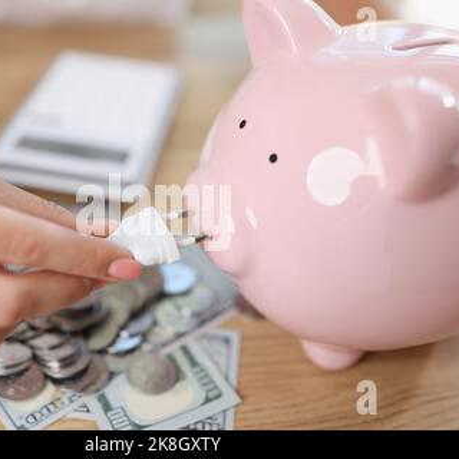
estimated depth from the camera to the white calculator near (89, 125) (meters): 0.795
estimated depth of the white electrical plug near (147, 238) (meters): 0.559
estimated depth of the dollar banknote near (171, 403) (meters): 0.616
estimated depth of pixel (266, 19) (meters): 0.576
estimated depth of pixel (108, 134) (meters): 0.788
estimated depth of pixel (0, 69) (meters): 0.891
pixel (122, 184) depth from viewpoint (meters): 0.750
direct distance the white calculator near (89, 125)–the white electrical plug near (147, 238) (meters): 0.253
